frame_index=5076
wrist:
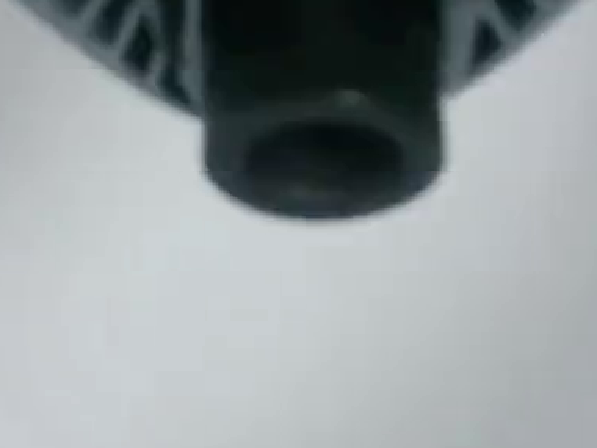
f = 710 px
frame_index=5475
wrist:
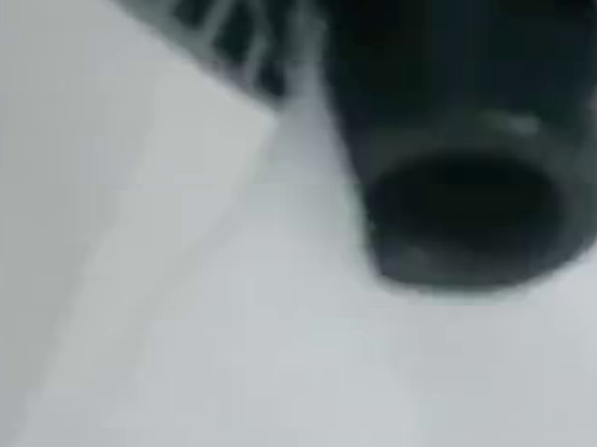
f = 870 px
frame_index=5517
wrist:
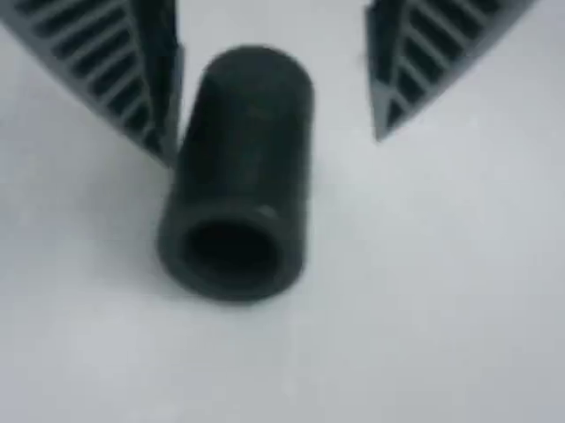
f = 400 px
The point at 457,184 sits 15.7 centimeters from the camera.
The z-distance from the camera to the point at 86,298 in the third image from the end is 25.2 centimeters.
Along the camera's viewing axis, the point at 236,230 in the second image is 18.0 centimeters out.
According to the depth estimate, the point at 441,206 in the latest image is 15.8 centimeters from the camera.
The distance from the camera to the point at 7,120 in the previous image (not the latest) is 17.4 centimeters.
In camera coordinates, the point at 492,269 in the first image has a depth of 26.3 centimeters.
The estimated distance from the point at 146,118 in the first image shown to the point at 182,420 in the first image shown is 11.5 centimeters.
